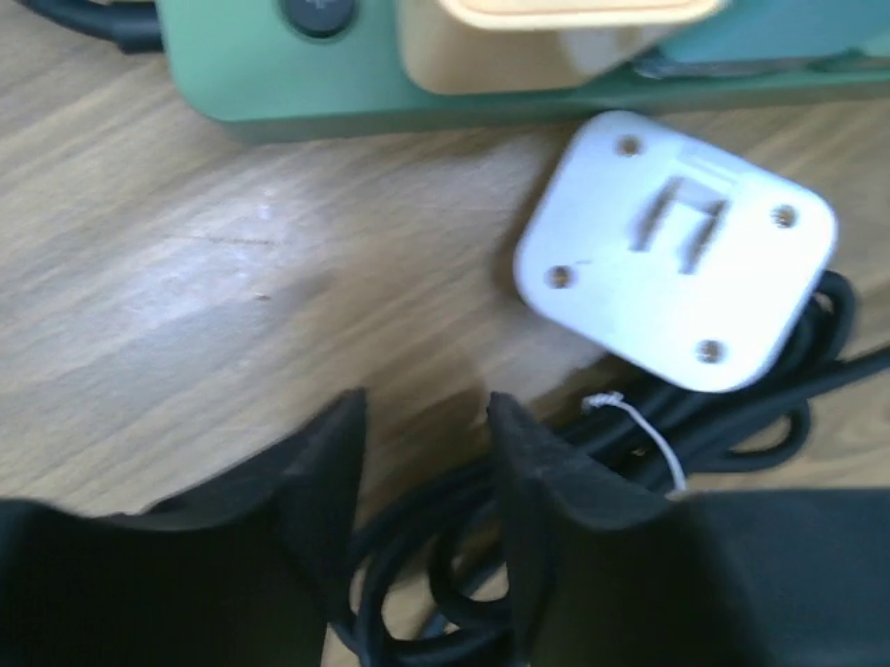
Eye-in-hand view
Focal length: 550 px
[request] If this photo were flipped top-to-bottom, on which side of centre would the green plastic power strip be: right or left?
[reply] Left
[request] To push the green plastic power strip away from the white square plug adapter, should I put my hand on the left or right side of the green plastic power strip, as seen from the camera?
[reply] Right
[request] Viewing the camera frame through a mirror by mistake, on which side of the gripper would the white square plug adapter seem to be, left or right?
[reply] Left
